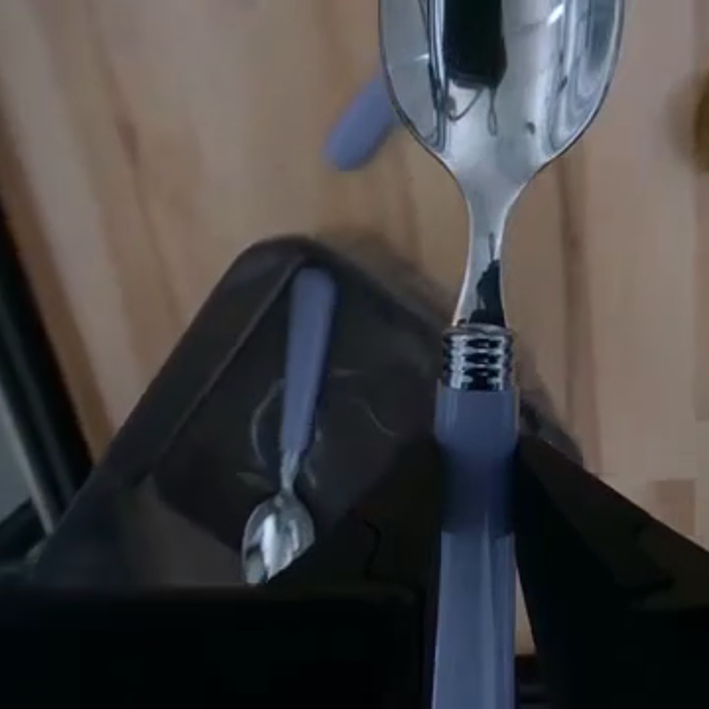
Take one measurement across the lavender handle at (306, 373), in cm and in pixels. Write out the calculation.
True span ≈ 8.8 cm
Endpoints: (300, 457), (315, 270)
Span in pixels = √((315 − 300)² + (457 − 270)²) = 188 px
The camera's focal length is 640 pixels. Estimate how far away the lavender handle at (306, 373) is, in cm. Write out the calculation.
Distance from the camera = focal length × true span ÷ span in pixels = 640 × 8.8 ÷ 188 = 30.0 cm
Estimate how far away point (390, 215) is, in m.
0.267
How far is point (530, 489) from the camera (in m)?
0.088
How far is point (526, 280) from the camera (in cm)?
27.2
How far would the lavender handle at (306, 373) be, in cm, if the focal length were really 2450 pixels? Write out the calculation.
Distance from the camera = focal length × true span ÷ span in pixels = 2450 × 8.8 ÷ 188 = 114.7 cm
